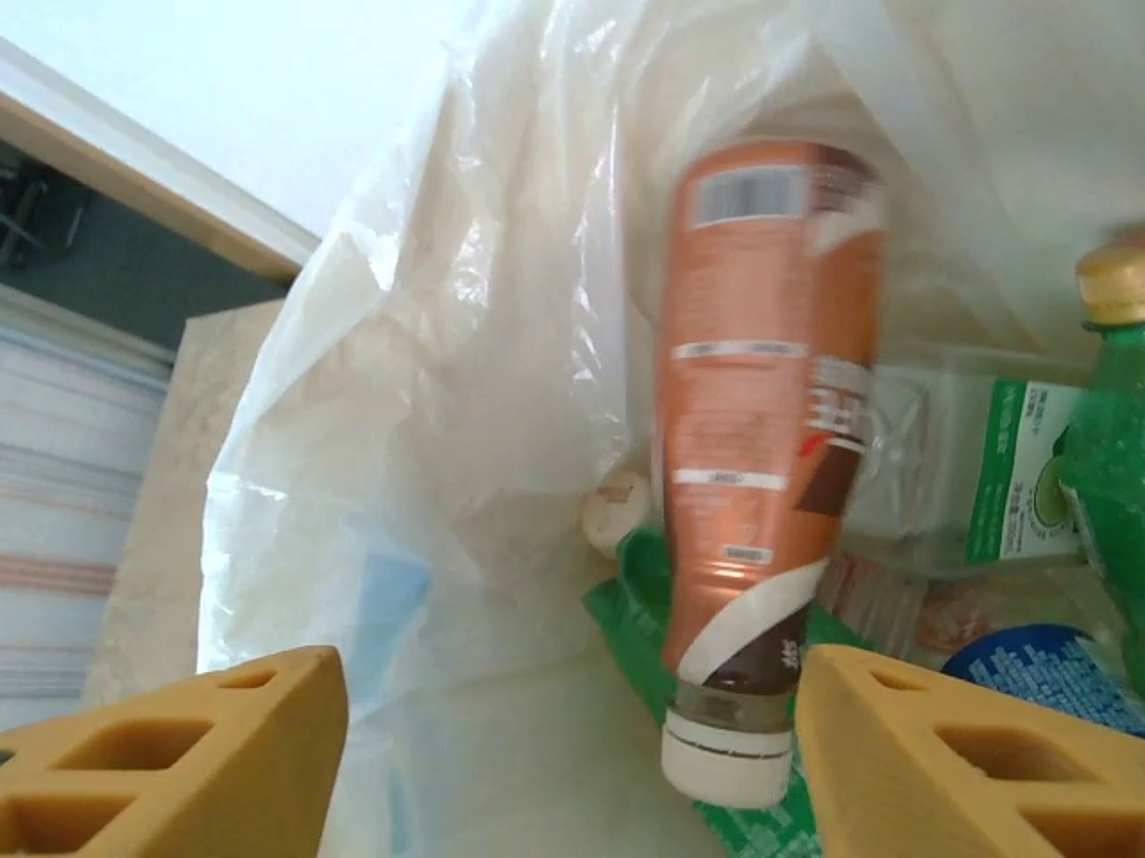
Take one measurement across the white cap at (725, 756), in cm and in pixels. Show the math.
Actual size ≈ 1.7 cm
Edge pixels: (717, 803), (730, 729)
Size in the image = √((730 − 717)² + (803 − 729)²) = 75 px
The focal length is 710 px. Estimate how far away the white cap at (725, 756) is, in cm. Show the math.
Distance = focal length × actual size / size in the image = 710 × 1.7 / 75 = 16.1 cm
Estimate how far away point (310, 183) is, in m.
0.56
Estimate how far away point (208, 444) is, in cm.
70.6
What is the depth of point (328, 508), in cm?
16.1
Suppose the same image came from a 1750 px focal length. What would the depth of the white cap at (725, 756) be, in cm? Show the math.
Distance = focal length × actual size / size in the image = 1750 × 1.7 / 75 = 39.7 cm
